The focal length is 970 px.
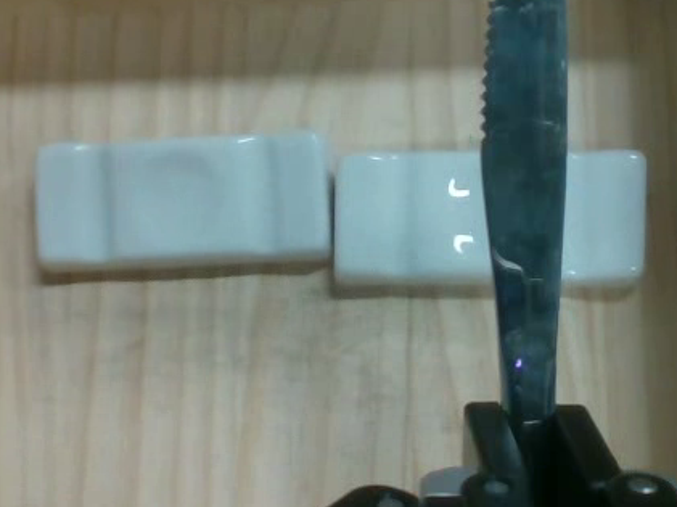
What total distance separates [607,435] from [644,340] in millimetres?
36

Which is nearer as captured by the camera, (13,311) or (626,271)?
(626,271)

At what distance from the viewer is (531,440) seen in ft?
0.560

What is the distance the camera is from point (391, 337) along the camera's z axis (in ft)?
1.144

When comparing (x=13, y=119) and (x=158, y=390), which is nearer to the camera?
(x=158, y=390)

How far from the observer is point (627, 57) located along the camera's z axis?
0.364 metres

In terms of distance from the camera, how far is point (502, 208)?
0.171 meters

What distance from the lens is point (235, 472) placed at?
1.127 ft

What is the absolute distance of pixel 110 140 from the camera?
381 mm

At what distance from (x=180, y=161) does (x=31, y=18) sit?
9.9 centimetres

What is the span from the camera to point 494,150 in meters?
0.170

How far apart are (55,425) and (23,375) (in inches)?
0.90

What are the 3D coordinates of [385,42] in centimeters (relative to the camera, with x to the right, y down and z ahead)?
(1.8, -8.1, 37.5)

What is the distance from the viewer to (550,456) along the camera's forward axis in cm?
16.9

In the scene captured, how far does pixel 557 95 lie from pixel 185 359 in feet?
0.725

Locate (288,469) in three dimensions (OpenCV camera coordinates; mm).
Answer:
(-18, 76, 342)

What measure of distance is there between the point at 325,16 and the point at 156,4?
66 millimetres

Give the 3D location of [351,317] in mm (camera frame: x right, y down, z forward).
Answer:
(5, 23, 352)

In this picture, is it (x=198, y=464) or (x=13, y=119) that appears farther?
(x=13, y=119)

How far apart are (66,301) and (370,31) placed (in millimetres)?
154

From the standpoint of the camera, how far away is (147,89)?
1.258ft
